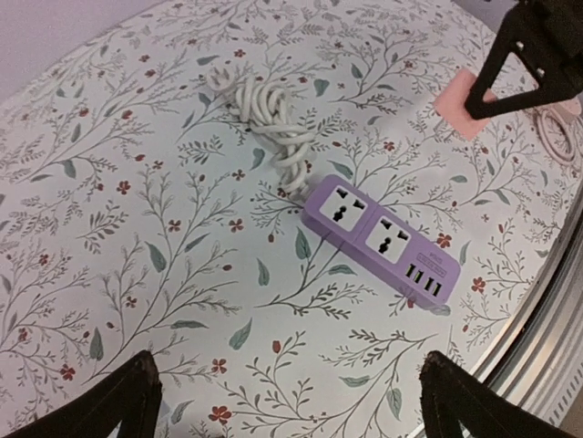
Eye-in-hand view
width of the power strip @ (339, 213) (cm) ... 5.4
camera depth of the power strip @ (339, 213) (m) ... 0.274
